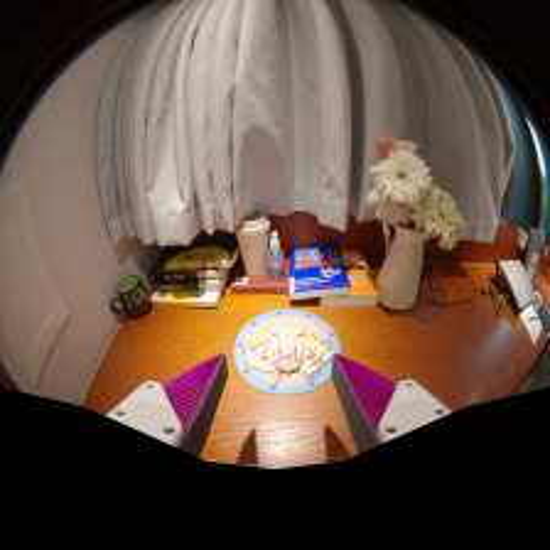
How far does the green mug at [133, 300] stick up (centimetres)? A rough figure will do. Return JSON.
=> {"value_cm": 10}
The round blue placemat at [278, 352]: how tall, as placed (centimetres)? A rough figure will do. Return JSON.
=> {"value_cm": 4}
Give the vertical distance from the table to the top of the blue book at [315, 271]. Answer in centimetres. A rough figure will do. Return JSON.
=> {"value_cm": 6}
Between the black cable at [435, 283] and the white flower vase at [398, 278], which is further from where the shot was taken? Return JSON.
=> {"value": "black cable"}
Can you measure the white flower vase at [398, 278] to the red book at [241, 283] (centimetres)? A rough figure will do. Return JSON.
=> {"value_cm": 40}
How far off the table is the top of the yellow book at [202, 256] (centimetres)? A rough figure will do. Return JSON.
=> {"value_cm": 9}
